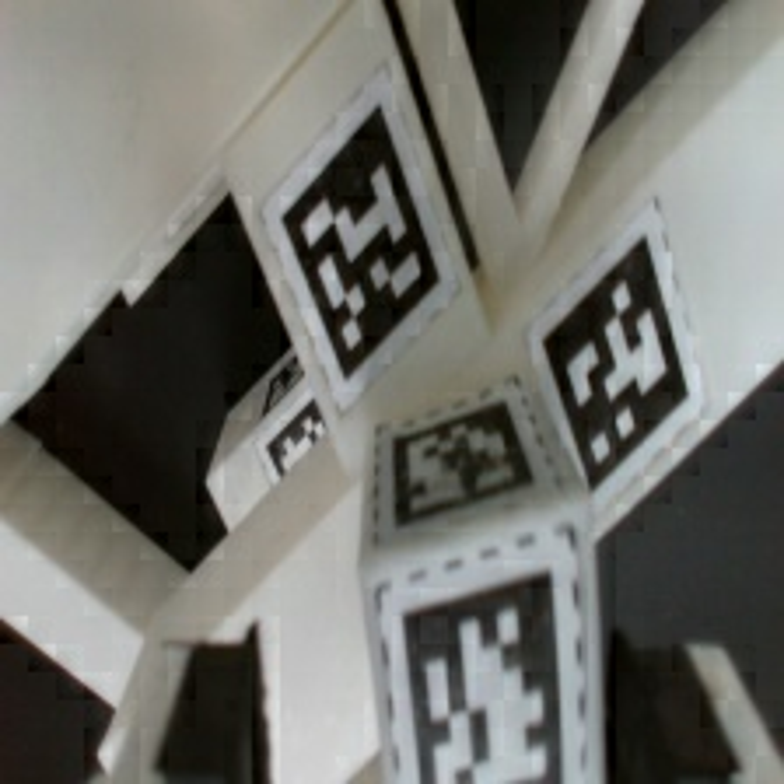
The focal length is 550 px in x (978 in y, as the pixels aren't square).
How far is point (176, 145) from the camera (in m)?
0.092
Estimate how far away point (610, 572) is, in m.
0.218
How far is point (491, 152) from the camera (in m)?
0.105
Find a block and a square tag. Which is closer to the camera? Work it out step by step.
Block: at (477, 568), depth: about 7.6 cm
Square tag: at (355, 232), depth: about 9.8 cm
Depths: 7.6 < 9.8
Closer: block
